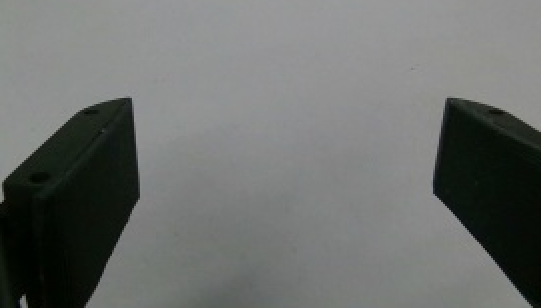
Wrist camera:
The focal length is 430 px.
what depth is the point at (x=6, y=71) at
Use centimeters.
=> 16.9 cm
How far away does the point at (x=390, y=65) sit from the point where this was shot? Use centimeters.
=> 18.8 cm
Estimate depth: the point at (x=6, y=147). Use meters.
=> 0.153 m
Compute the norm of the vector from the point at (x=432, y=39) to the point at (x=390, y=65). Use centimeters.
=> 2.9 cm
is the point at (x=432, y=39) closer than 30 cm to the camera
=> yes
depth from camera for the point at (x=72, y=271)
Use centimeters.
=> 7.3 cm
